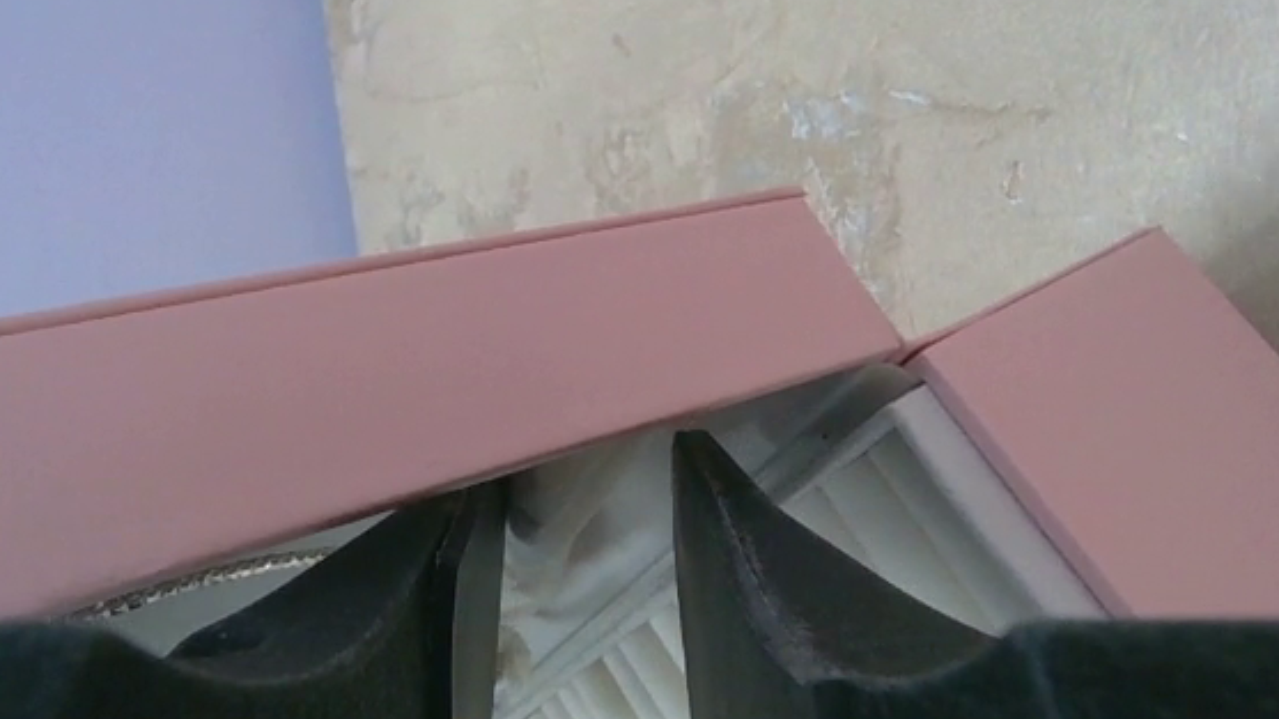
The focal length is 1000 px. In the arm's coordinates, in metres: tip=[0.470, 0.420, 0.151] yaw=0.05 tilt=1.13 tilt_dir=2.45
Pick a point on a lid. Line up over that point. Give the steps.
Lid: pixel (299, 403)
Spot straight below the gripper: (599, 446)
Error right in the picture ≈ 0.017 m (measured in the arm's xy plane; from this camera angle, the point appears left of the landing spot)
Error up in the picture ≈ 0.019 m
Picture right, in the arm's axes = (cos(yaw), sin(yaw)) = (cos(0.05), sin(0.05)) = (0.999, 0.050)
Picture up, in the arm's axes = (-sin(yaw), cos(yaw)) = (-0.050, 0.999)
Move = error right × picture right + error up × picture up = 0.017 × (0.999, 0.050) + 0.019 × (-0.050, 0.999) = (0.016, 0.020) m
New position = tip + move = (0.470, 0.420) + (0.016, 0.020) = (0.486, 0.440) m
Length of the move = √(0.016² + 0.020²) = 0.026 m
Lined up before the move (within 0.02 m)? 0.026 ≥ 0.02, so no
